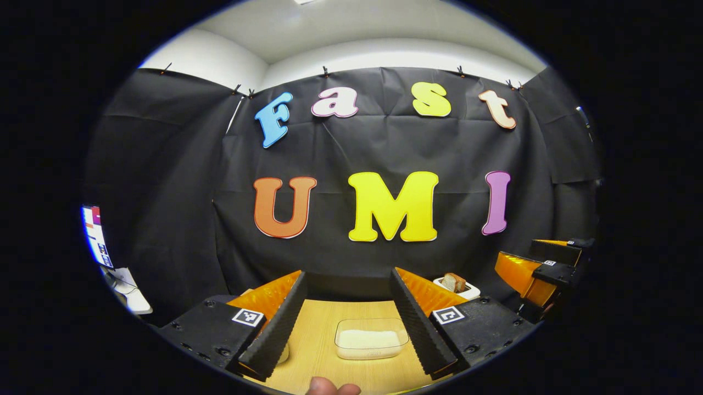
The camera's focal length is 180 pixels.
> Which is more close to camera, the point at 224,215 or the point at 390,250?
The point at 390,250.
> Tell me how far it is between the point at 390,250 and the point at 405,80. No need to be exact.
85 centimeters.
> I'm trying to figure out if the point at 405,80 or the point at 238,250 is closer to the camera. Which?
The point at 405,80.
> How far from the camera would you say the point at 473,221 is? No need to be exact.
54 centimeters.
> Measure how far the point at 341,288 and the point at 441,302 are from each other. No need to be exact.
65 centimeters.
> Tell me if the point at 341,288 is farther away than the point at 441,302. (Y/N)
Y.
